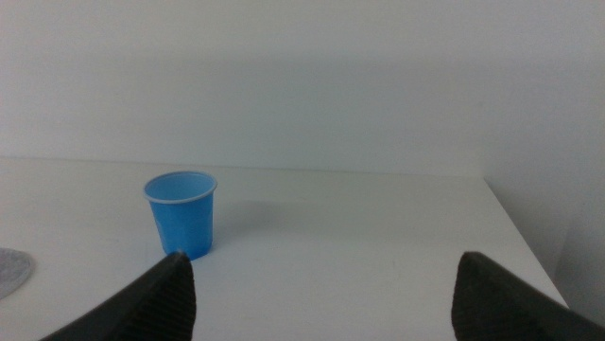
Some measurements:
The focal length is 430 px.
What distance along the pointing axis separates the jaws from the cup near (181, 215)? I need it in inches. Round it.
11 in
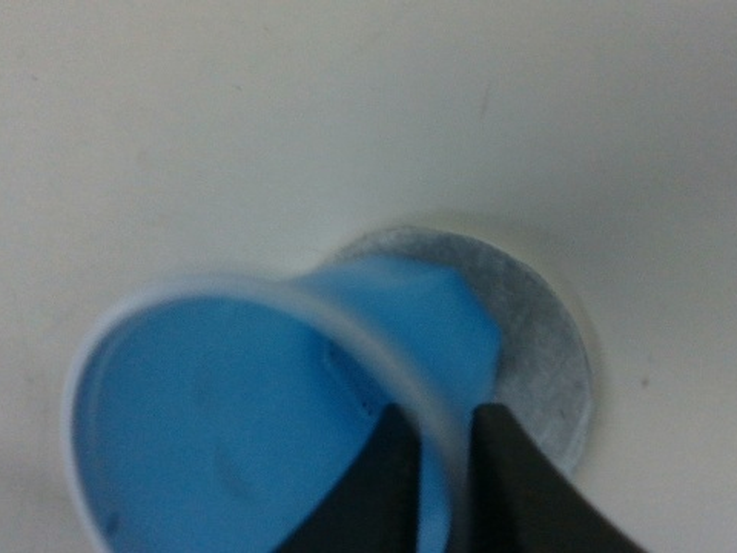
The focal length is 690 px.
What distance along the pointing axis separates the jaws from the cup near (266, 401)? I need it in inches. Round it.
2 in
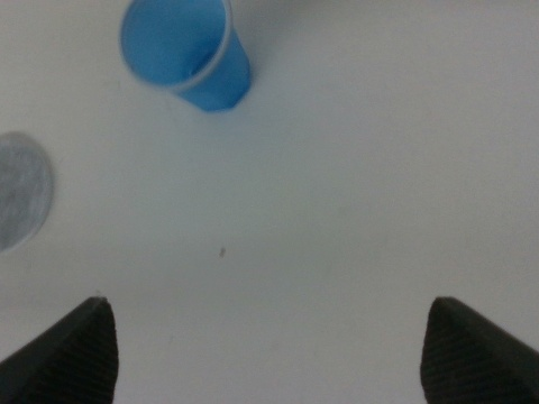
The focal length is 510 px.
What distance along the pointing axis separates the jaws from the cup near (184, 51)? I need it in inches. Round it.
10 in
